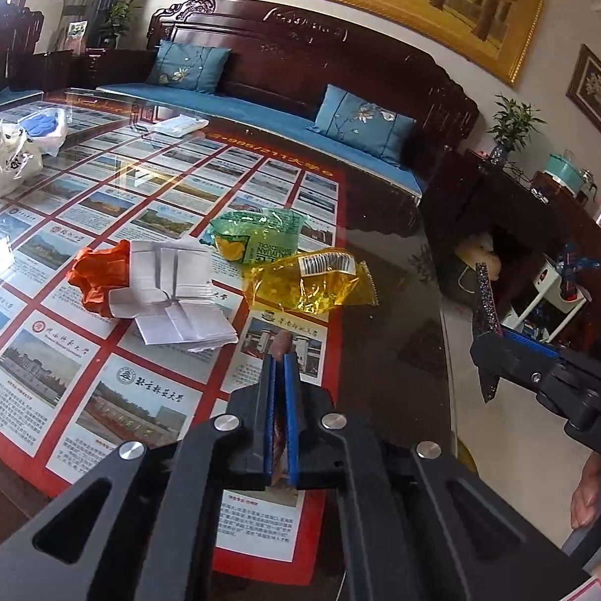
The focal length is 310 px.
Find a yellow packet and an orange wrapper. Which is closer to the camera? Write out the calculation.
Yellow packet: at (312, 279), depth ≈ 26.5 cm
Orange wrapper: at (97, 274), depth ≈ 18.4 cm
Comparison: 18.4 < 26.5
Answer: orange wrapper
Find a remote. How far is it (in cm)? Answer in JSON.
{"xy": [181, 126], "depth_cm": 55.8}
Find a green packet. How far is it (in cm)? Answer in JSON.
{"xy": [258, 235], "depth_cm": 29.5}
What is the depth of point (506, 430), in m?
0.899
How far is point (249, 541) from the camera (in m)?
0.130
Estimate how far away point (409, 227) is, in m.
0.556
